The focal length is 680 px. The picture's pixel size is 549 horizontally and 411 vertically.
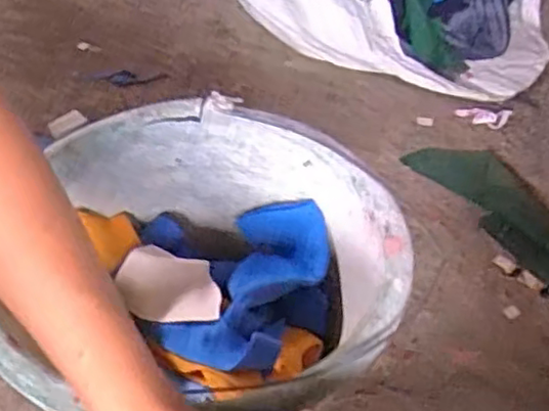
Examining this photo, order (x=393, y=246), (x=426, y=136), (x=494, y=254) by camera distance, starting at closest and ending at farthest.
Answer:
(x=393, y=246)
(x=494, y=254)
(x=426, y=136)

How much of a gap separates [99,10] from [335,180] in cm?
55.4

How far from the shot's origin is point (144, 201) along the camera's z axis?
518mm

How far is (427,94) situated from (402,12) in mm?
110

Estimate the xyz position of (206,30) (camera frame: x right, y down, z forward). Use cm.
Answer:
(-8.6, -22.1, 85.2)

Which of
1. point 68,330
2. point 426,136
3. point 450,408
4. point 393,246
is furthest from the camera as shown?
point 426,136

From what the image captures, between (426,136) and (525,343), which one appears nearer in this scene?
(525,343)

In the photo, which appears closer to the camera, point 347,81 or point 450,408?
point 450,408

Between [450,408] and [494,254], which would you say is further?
[494,254]

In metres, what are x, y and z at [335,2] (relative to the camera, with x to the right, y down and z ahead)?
(0.070, -0.232, 0.775)

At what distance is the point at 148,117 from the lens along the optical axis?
48.7 centimetres

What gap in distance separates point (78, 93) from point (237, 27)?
216 mm

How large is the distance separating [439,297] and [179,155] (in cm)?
24.9

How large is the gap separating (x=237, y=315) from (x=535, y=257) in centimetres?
30.1

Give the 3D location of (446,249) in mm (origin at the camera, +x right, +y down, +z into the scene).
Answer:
(152, 39, 602)

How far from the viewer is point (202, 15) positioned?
34.51 inches

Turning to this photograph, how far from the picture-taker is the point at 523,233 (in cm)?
61.4

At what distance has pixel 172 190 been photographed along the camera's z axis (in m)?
0.522

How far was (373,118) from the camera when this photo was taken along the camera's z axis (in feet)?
2.327

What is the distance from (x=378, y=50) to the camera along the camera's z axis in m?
0.777

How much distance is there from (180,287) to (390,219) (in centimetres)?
15.0

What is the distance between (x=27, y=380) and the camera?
1.119ft

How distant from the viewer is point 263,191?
512 mm
